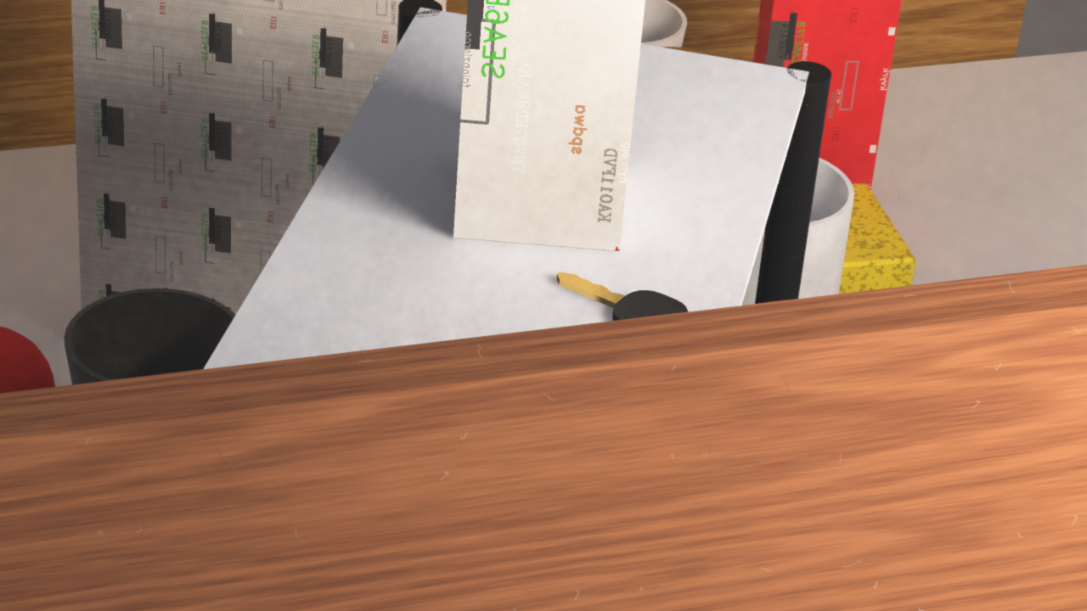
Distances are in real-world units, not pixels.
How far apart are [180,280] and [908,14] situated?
28.97 inches

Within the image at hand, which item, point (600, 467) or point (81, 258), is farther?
point (81, 258)

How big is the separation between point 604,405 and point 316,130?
2.267ft

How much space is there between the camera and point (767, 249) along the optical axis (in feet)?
3.932

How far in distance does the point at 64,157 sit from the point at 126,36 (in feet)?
0.997

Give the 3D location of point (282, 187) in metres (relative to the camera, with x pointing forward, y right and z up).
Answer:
(1.399, -0.140, 0.063)

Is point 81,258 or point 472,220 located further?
point 81,258

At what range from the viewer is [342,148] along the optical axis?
106.9 centimetres

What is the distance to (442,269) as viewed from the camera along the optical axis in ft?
3.271

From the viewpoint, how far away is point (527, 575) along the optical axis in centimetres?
73.5

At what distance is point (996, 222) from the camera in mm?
1664

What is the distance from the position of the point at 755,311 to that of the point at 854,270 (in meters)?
0.827

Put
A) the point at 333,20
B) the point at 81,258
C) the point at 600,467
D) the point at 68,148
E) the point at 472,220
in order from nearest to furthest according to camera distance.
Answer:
the point at 600,467 → the point at 472,220 → the point at 333,20 → the point at 81,258 → the point at 68,148

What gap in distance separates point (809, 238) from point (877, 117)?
0.747 feet

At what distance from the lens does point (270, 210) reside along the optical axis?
1.407 metres

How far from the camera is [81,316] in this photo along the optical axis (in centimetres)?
131.1

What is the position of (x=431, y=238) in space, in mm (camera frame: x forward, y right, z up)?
(1015, -43, 26)

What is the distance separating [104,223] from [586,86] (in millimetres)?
520

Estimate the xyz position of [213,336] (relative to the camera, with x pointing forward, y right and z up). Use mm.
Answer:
(1336, -169, -16)

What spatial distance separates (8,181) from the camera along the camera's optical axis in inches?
63.84

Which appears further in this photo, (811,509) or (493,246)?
(493,246)

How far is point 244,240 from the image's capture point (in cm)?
142.0

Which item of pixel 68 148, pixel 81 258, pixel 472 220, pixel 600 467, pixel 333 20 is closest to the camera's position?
pixel 600 467
